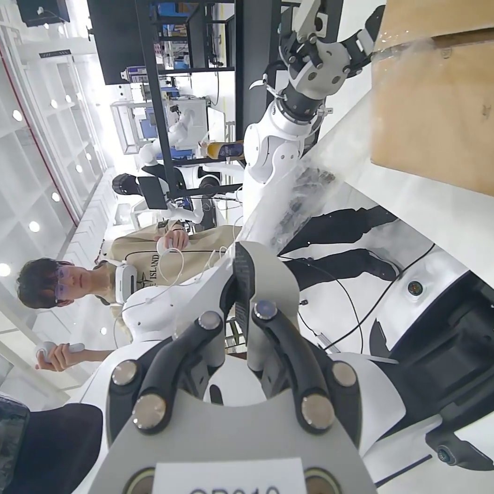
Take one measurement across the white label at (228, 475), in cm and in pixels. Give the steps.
Physical size ≈ 3.2 cm
Edge pixels: (155, 475), (303, 475)
Size in pixels = 303 − 155 = 148 px
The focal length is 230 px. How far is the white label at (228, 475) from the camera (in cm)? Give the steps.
Distance = focal length × physical size ÷ size in pixels = 230 × 3.2 ÷ 148 = 5.0 cm
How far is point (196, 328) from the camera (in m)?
0.078
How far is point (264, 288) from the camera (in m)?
0.091
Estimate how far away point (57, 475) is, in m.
0.232
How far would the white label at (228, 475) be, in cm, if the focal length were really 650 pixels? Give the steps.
Distance = focal length × physical size ÷ size in pixels = 650 × 3.2 ÷ 148 = 14.1 cm
